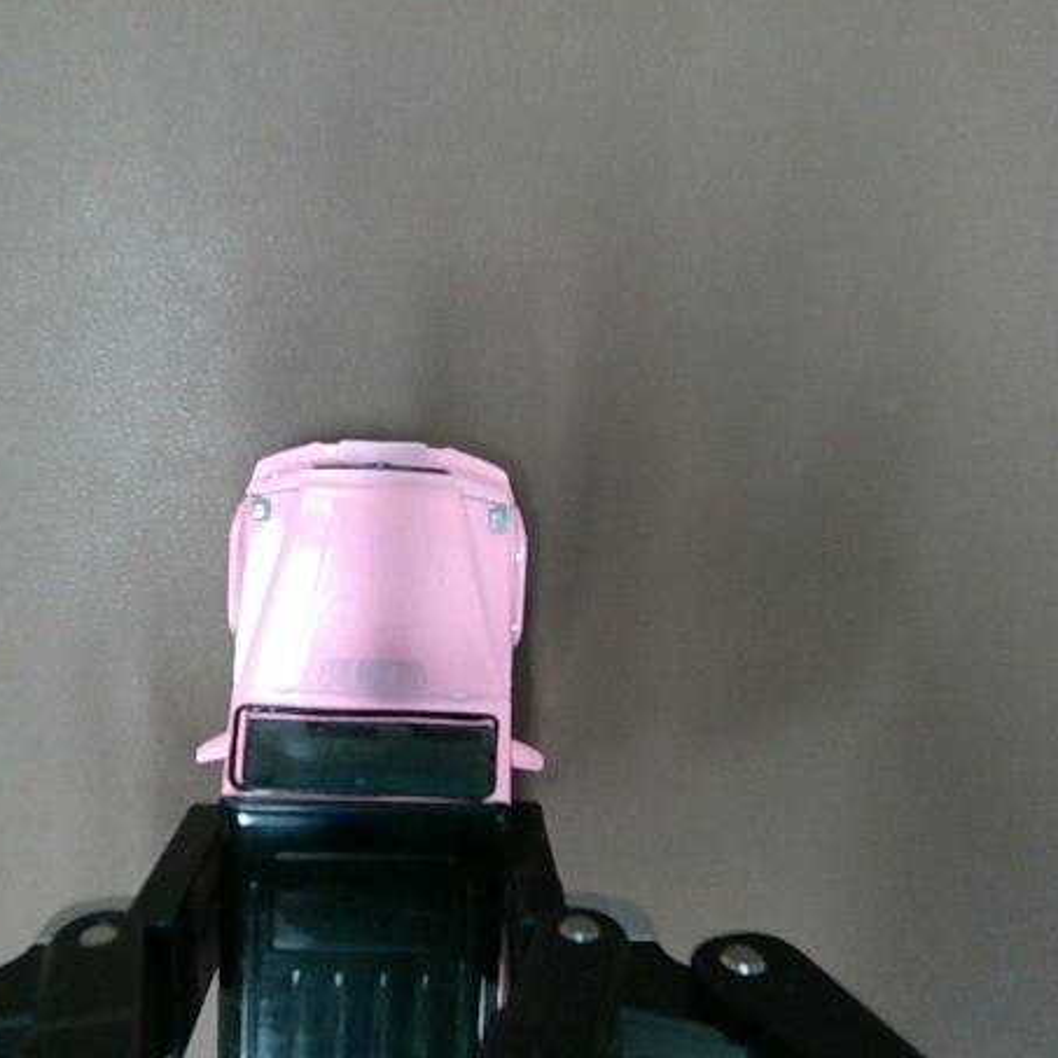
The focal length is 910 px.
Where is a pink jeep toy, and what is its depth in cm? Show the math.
Position in the image: (377, 554)
Endpoints: (368, 797), (376, 442)
Apparent span = √((376 − 368)² + (797 − 442)²) = 355 px
Real span ≈ 5.7 cm
Depth = focal length × real span ÷ apparent span = 910 × 5.7 ÷ 355 = 14.6 cm
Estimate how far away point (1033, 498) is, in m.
0.18
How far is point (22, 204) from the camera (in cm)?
16.5
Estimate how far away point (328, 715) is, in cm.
14.0
